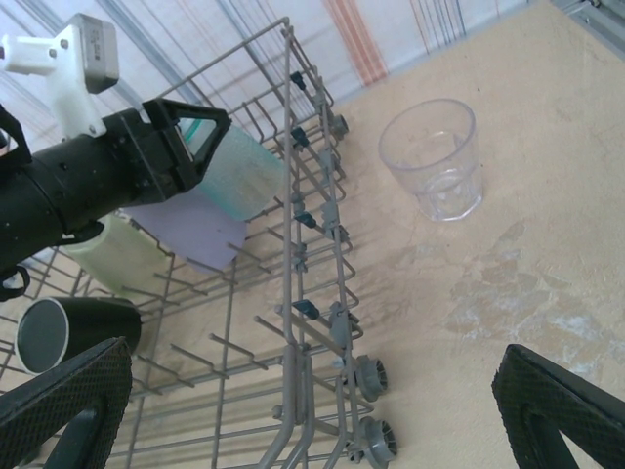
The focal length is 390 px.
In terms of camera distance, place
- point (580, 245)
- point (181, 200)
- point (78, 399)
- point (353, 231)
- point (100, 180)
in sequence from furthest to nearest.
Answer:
point (353, 231)
point (181, 200)
point (580, 245)
point (100, 180)
point (78, 399)

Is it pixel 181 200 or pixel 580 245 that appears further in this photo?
pixel 181 200

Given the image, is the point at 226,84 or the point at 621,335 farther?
the point at 226,84

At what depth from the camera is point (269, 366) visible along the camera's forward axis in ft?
1.263

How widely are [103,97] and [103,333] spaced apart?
390mm

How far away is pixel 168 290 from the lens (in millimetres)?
504

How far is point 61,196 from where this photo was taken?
239 mm

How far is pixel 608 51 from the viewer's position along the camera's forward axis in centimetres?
39.3

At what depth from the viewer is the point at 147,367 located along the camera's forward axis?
46.6cm

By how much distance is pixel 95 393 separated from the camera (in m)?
0.079

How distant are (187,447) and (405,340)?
0.245 m

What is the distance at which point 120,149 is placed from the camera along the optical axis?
26.6 centimetres

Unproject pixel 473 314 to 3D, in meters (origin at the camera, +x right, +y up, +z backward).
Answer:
(0.134, -0.068, -0.316)

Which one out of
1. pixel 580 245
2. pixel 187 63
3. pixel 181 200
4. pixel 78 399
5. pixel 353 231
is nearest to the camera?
pixel 78 399

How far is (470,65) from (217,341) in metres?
0.453

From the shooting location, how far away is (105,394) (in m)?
0.084

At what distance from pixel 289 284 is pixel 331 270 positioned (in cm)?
19.4

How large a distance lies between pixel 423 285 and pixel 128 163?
265mm

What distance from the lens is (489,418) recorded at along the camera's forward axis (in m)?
0.270

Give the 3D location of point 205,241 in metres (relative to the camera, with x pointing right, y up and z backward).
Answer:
(-0.111, -0.010, -0.408)

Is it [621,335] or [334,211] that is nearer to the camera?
[621,335]

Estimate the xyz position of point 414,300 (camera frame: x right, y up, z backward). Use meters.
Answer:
(0.095, -0.062, -0.348)

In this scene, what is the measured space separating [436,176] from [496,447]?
0.661 feet
